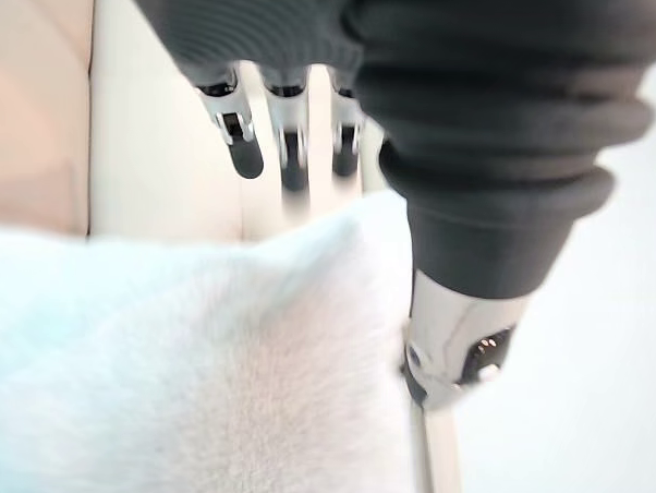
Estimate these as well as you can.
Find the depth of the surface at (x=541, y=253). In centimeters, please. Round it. 6cm
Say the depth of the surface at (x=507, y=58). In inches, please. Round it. 2in
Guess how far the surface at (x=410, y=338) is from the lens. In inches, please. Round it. 4in
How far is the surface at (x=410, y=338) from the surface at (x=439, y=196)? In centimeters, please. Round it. 5cm
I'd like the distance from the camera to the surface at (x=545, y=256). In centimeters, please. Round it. 6cm
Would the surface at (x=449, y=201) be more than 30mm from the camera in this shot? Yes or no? Yes
